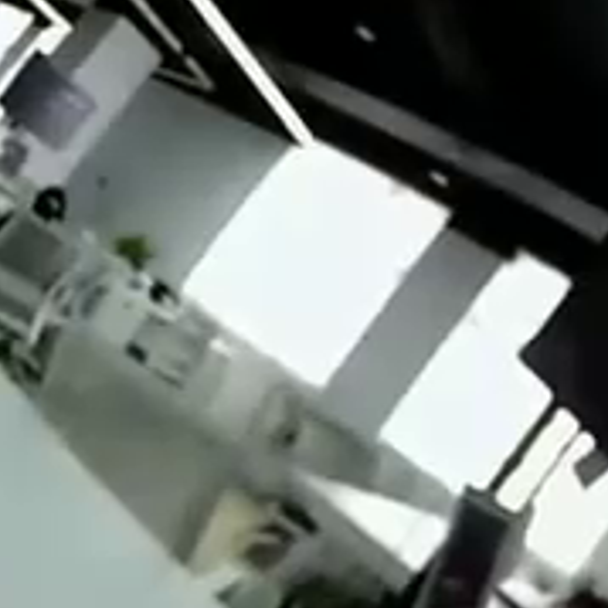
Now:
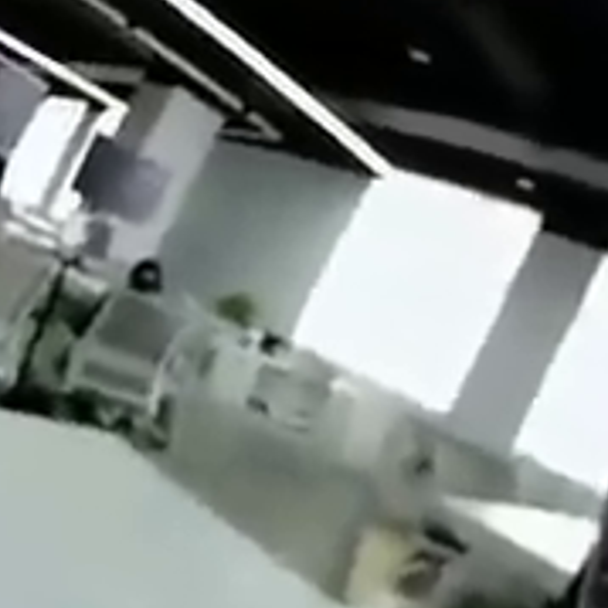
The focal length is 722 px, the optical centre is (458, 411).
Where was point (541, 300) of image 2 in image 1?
[433, 295]
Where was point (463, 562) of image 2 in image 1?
[312, 542]
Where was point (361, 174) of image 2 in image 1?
[282, 139]
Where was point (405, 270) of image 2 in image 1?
[306, 241]
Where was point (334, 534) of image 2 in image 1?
[189, 494]
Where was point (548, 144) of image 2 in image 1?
[471, 144]
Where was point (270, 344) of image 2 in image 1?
[158, 292]
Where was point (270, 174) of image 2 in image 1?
[192, 123]
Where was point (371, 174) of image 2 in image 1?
[292, 141]
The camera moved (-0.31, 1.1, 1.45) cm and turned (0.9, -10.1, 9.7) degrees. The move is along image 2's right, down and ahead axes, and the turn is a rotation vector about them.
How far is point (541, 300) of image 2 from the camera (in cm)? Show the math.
Same point in image 1: (433, 295)
Lens distortion: small
Corrected for the turn = (433, 295) rotated by (-0.9, 10.1, -9.7) degrees = (542, 301)
Parallax in x = 542 − 541 = 1 px, too small to triangulate
Estimated depth ≈ 509.2 cm
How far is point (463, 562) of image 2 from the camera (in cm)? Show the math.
Same point in image 1: (312, 542)
Lens distortion: small
Corrected for the turn = (312, 542) rotated by (-0.9, 10.1, -9.7) degrees = (465, 563)
Parallax in x = 465 − 463 = 2 px, too small to triangulate
Estimated depth ≈ 237.9 cm
